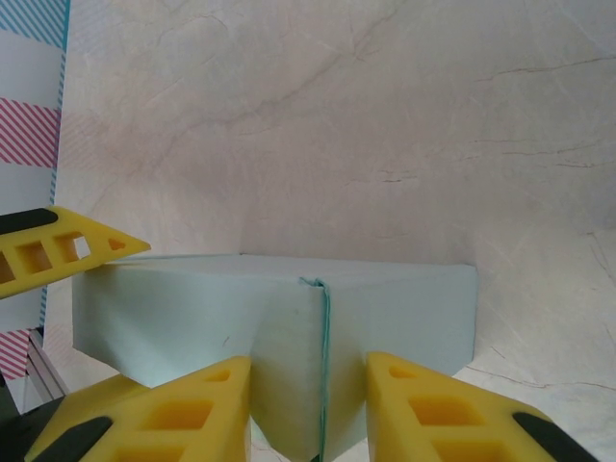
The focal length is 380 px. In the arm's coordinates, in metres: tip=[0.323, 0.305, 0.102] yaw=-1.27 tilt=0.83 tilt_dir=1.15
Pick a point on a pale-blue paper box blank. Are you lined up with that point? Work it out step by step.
Pale-blue paper box blank: pixel (157, 318)
Where the gripper would land, going straight down: (309, 374)
Gap right in the image ≈ -0.053 m
Gap up in the image ≈ 0.010 m
Image right, in the arm's axes = (cos(yaw), sin(yaw)) = (cos(-1.27), sin(-1.27)) = (0.296, -0.955)
Image up, in the arm's axes = (-sin(yaw), cos(yaw)) = (0.955, 0.296)
Move = gap right * image right + gap up * image up = -0.053 * (0.296, -0.955) + 0.010 * (0.955, 0.296) = (-0.006, 0.054) m
New position = tip + move = (0.323, 0.305) + (-0.006, 0.054) = (0.317, 0.359) m
Length of the move = sqrt((-0.006)^2 + 0.054^2) = 0.054 m
Lined up (within 0.02 m)? 0.054 >= 0.02, so no
